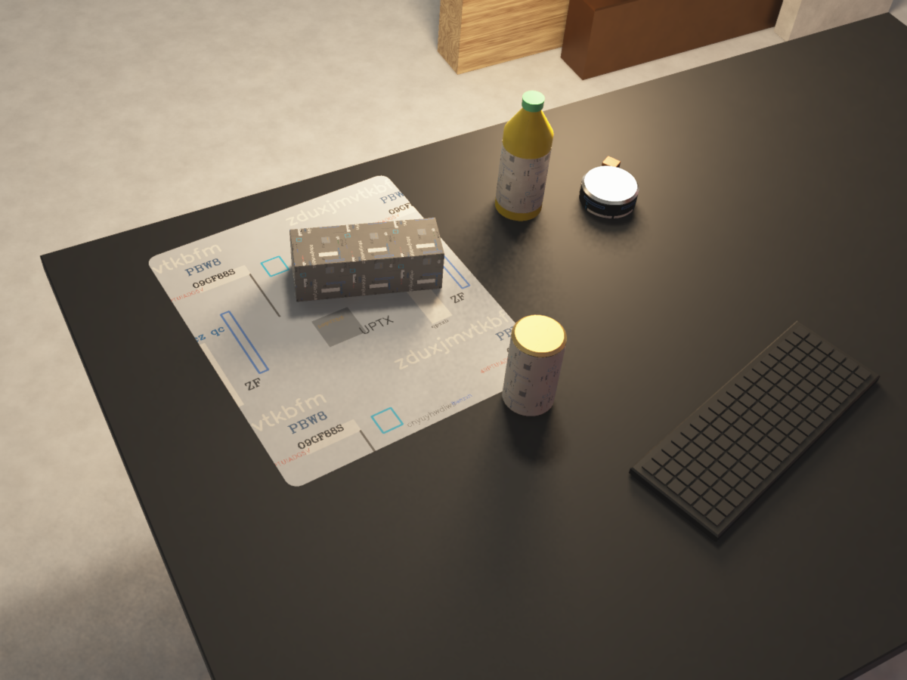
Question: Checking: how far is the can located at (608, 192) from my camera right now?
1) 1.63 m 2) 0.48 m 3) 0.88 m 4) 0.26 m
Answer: 1

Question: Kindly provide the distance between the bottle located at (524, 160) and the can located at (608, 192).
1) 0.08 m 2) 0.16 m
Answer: 2

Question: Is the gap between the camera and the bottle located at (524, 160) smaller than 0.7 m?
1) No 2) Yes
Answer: 1

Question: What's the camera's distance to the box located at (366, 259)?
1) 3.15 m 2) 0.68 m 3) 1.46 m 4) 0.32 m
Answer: 3

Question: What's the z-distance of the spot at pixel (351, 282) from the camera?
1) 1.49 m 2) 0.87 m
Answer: 1

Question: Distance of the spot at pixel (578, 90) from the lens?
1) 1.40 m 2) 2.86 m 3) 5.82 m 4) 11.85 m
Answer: 2

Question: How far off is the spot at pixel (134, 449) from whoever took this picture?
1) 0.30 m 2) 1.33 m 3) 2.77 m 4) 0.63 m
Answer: 2

